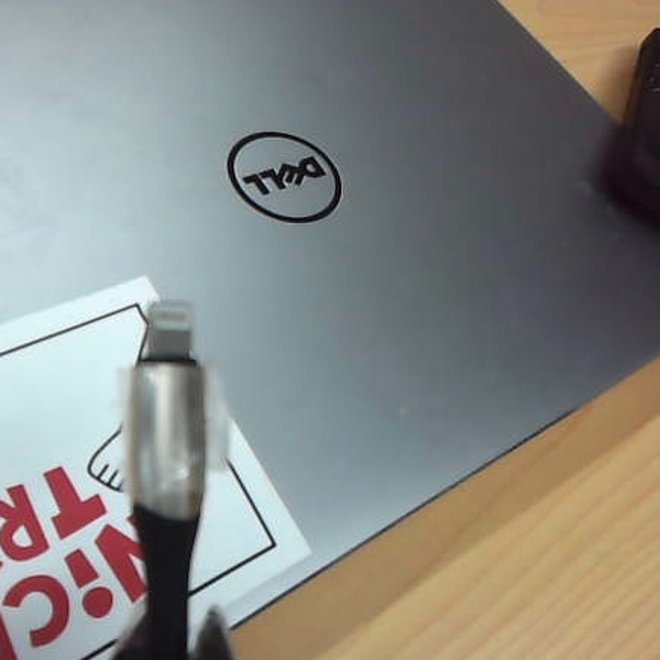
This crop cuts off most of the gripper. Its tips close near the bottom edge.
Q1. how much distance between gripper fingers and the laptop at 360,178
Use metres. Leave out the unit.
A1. 0.186

